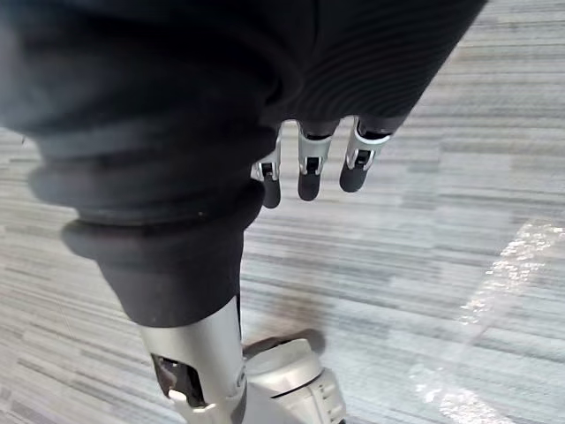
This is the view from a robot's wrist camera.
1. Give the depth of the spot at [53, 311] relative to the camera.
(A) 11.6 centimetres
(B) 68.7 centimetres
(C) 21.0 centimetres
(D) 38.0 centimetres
B
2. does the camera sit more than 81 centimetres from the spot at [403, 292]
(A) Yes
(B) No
B
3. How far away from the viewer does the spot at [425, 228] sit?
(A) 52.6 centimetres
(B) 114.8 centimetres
A
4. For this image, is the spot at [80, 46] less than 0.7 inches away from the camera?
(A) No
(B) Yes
A
